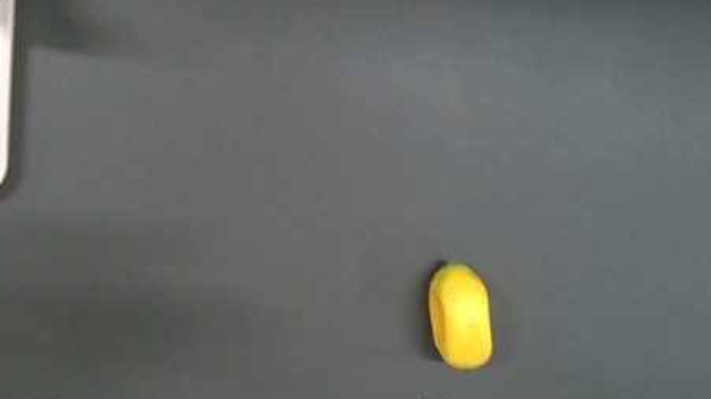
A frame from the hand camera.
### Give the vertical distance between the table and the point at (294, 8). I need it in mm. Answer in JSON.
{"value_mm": 0}

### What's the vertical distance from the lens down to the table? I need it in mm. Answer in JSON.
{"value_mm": 495}

